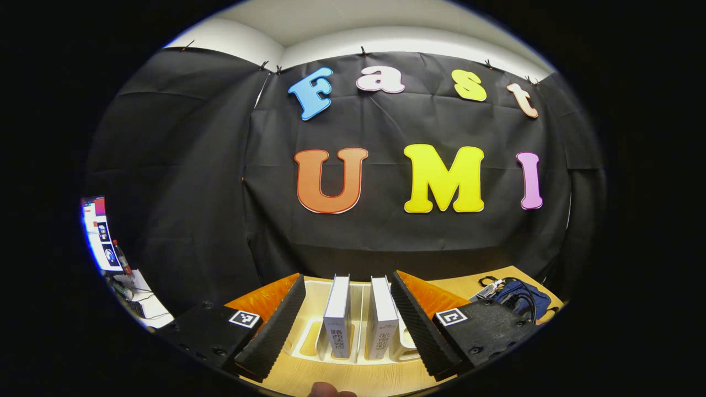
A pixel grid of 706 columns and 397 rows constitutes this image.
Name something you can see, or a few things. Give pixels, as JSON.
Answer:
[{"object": "cream plastic bookshelf", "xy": [309, 342]}, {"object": "light wooden table", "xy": [342, 380]}, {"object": "blue schoolbag", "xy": [520, 298]}, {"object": "lit screen", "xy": [96, 231]}]

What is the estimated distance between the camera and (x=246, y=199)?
0.700 m

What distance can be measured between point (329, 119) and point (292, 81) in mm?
443

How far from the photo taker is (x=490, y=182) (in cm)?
55.4

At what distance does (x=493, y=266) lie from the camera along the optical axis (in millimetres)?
565

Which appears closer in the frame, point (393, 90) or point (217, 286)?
point (217, 286)

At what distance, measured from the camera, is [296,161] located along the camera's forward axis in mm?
711

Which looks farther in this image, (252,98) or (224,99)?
(252,98)

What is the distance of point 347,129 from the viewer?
0.685 meters

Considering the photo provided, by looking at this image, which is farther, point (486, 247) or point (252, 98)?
point (252, 98)

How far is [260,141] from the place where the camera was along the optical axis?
69.7 centimetres

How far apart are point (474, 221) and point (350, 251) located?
1.736 ft

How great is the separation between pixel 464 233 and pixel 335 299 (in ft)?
1.958

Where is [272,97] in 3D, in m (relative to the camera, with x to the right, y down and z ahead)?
(-0.438, -0.643, 0.725)

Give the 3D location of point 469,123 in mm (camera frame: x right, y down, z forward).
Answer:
(519, -391, 576)

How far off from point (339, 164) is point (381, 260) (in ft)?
1.535

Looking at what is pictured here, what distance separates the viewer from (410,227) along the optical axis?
2.089ft

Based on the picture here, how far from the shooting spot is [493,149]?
544 mm
